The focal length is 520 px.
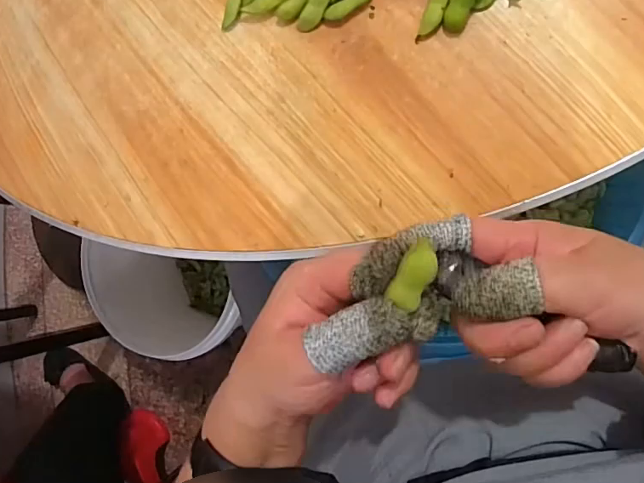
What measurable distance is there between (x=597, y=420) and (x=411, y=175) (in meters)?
0.194

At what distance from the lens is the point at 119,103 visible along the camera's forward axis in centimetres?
35.9

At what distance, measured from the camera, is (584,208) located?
48.6cm

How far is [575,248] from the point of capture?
209 mm

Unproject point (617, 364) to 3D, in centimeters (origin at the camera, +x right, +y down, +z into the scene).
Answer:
(13.9, 6.2, 21.7)

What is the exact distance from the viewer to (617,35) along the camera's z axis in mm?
269

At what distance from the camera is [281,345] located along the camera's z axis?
10.01 inches

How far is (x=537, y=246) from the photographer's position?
0.717 ft

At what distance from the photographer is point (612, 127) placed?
274 millimetres

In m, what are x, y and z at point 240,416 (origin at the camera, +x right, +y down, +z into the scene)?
(-0.048, 0.097, 0.279)

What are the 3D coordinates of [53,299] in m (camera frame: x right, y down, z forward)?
(-0.767, 0.170, 1.335)

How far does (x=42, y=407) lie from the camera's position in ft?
4.710

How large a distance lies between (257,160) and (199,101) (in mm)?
61

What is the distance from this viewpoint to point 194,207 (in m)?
0.341

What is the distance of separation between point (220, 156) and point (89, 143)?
117 millimetres
